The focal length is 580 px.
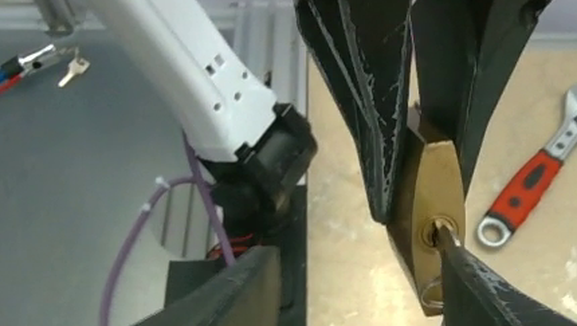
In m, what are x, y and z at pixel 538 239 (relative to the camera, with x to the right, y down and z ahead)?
(0.250, 0.076, 0.555)

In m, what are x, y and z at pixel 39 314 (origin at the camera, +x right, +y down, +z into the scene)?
(-0.218, 0.135, 0.549)

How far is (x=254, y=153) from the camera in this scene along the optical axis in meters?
0.459

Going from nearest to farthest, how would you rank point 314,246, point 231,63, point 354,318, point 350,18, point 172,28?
point 350,18 → point 172,28 → point 231,63 → point 354,318 → point 314,246

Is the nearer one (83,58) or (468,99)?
(468,99)

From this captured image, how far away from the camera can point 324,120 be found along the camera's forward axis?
2.146 feet

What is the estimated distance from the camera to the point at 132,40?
0.410 meters

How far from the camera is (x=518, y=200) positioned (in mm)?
564

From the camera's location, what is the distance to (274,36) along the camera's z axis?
0.720m

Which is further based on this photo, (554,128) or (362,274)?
(554,128)

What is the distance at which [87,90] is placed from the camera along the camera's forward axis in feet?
2.255

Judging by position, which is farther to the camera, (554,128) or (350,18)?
(554,128)

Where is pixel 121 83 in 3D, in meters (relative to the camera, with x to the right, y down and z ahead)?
(-0.186, -0.090, 0.690)

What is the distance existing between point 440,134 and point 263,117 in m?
0.302

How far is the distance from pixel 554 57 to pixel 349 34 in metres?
0.627

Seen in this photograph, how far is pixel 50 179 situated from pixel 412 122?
0.530 m

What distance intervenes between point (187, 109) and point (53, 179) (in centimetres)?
25.2

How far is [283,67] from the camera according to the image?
693 millimetres

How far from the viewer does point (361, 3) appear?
0.137 meters

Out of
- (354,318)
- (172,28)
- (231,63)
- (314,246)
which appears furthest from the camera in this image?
(314,246)

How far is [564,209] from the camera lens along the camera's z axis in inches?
22.41

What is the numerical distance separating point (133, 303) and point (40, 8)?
382 millimetres
